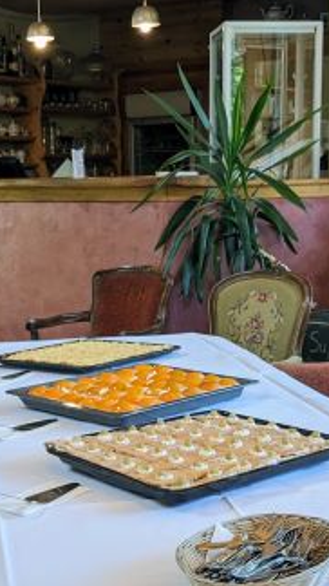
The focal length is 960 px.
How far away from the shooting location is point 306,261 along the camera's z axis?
4.84 m

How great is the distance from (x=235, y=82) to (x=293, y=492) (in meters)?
4.46

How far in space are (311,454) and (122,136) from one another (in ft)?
27.8

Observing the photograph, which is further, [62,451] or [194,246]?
[194,246]

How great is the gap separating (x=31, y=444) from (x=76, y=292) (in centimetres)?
345

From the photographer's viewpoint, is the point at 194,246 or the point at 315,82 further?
the point at 315,82

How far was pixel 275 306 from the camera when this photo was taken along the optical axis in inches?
148

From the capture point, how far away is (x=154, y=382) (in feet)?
7.48

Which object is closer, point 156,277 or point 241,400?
point 241,400

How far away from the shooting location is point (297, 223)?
4.83m

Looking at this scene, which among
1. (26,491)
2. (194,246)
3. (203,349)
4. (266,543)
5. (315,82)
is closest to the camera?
(266,543)

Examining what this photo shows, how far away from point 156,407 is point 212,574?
0.84 m

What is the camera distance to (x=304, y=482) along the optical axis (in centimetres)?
165

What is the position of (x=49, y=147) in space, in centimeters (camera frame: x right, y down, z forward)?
(-110, -138, 950)

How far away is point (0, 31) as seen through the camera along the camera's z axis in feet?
30.1

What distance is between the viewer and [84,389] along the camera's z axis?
2234 millimetres

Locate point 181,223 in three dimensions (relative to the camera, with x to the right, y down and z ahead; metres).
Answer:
(0.08, -0.33, 4.67)

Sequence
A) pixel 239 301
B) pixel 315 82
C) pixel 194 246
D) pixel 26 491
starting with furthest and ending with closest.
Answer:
pixel 315 82, pixel 194 246, pixel 239 301, pixel 26 491

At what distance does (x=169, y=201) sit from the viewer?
5026mm

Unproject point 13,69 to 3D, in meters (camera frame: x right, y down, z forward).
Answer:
(-1.33, -1.95, 8.83)

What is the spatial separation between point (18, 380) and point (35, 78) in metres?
6.83

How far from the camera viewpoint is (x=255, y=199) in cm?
460

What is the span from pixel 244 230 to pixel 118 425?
263 cm
